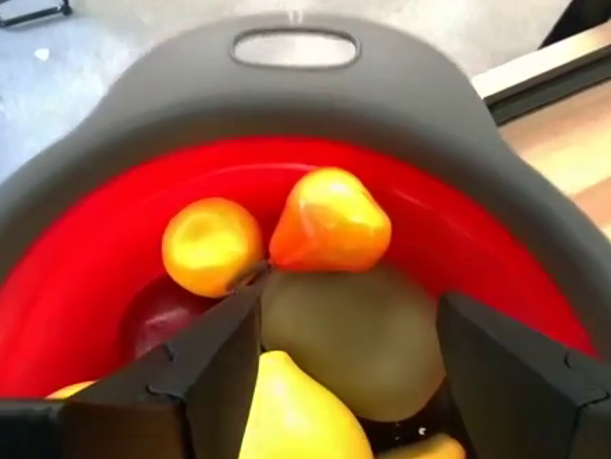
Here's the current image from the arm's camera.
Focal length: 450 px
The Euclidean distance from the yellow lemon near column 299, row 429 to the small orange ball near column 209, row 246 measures 5.7 cm.
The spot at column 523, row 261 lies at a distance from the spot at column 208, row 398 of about 9.1 cm.
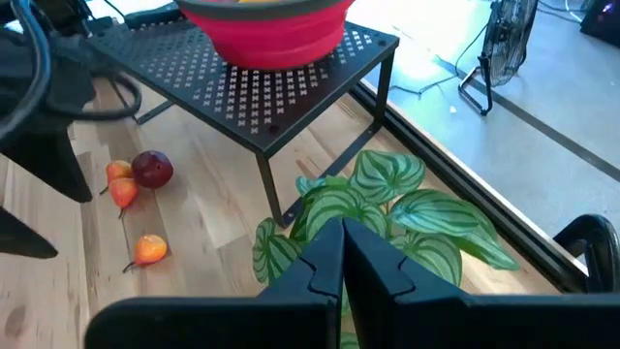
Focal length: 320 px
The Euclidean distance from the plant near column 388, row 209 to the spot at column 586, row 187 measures 162.6 cm.
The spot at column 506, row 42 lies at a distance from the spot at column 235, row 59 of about 175.7 cm.
